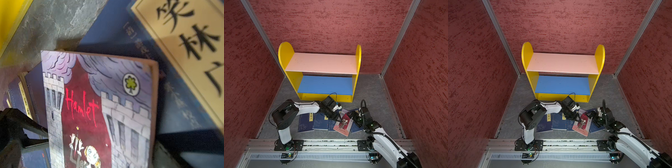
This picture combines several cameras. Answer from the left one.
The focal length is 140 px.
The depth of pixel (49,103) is 15.7 centimetres.
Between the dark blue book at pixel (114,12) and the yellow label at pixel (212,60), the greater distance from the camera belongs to the dark blue book.
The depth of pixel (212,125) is 8.1 centimetres.
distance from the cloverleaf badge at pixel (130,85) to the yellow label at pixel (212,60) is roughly 4.0 centimetres
